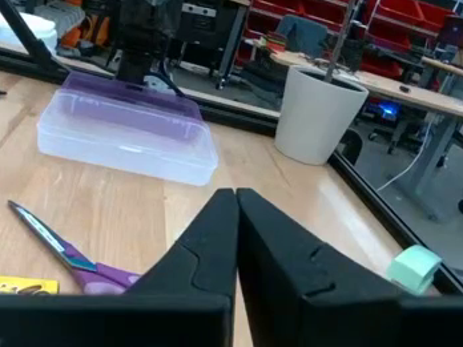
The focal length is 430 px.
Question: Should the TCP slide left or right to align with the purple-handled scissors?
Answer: Left.

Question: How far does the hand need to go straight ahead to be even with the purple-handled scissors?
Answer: 16 cm.

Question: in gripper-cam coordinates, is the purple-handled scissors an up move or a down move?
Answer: Down.

